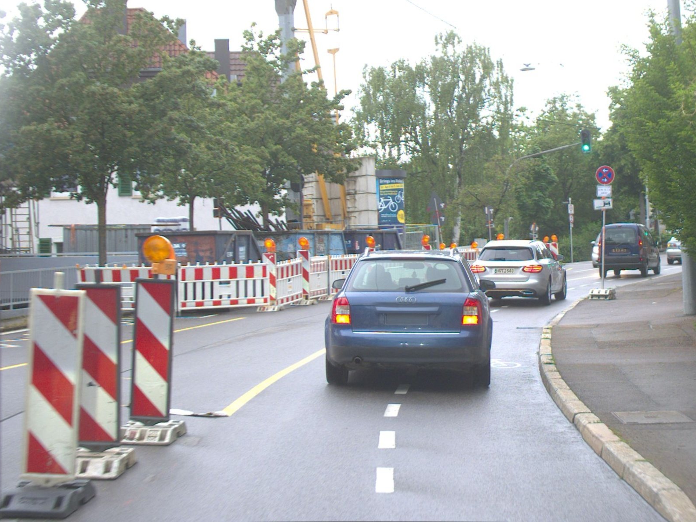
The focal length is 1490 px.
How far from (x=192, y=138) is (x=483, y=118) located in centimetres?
4198

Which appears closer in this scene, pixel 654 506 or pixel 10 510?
pixel 10 510

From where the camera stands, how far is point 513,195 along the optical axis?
65.1 metres

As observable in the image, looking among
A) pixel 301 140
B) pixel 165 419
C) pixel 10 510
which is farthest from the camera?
pixel 301 140

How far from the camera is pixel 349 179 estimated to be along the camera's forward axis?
4559 cm

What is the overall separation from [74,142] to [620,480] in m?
23.2

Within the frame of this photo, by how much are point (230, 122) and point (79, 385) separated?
104 ft

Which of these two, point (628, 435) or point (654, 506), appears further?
point (628, 435)

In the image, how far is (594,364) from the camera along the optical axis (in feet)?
57.4

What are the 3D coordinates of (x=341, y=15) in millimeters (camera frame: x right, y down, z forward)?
(-228, -8466, 51580)

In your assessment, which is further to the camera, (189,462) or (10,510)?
(189,462)

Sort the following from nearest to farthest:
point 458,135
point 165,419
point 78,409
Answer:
point 78,409
point 165,419
point 458,135

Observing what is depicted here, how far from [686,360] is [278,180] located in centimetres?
2786

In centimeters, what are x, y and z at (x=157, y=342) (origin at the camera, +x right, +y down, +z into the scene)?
(-143, 61, 1122)

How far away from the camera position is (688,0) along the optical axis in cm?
2487

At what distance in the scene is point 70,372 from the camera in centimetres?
840

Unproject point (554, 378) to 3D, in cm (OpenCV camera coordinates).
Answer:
(223, 126, 1601)

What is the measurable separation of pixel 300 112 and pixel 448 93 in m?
29.7

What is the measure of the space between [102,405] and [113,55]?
24.0 metres

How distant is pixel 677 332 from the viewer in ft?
72.6

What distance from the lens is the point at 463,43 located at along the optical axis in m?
76.1

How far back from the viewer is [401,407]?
13.8m

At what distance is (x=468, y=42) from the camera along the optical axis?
252ft
